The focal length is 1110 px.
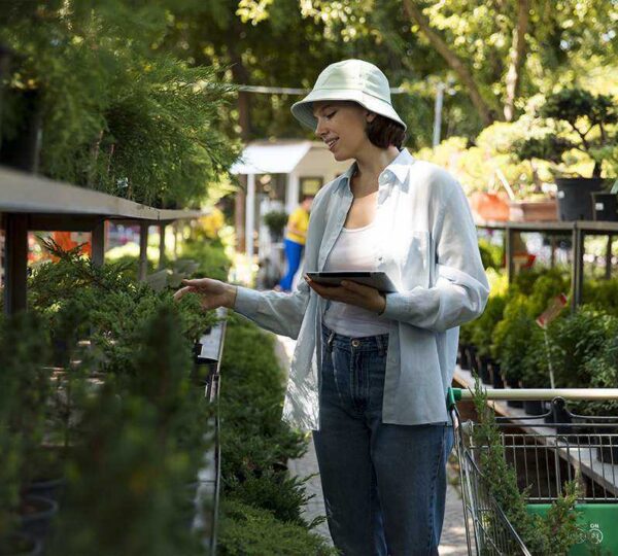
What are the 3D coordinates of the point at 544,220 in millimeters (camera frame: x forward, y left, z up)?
(8094, -1711, 416)

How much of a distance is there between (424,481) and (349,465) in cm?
23

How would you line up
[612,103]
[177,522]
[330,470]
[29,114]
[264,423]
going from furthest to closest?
1. [612,103]
2. [264,423]
3. [330,470]
4. [29,114]
5. [177,522]

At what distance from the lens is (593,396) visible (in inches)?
143

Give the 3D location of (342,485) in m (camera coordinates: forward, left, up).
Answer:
(3.23, -0.10, -0.60)

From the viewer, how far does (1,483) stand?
140cm

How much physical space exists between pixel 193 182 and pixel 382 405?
6.71 feet

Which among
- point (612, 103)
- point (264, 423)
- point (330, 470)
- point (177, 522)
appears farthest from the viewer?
point (612, 103)

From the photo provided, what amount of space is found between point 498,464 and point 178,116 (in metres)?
1.26

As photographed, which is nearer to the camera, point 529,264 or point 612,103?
point 612,103

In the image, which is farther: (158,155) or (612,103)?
(612,103)

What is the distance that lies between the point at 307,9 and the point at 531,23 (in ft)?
9.74

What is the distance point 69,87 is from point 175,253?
6.12 m

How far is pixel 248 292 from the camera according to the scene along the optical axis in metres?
3.38

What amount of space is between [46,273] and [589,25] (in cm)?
995

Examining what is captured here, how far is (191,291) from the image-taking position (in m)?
3.18

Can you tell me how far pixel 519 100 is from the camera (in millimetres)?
10539

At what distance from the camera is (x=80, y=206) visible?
1.66 meters

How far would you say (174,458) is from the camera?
1.29 m

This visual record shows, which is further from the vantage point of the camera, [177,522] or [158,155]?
[158,155]

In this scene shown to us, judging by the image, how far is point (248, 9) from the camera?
12.0 m

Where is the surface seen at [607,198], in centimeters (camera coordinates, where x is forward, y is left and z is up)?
(640, -171, 46)

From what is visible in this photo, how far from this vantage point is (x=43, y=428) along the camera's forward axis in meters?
1.67
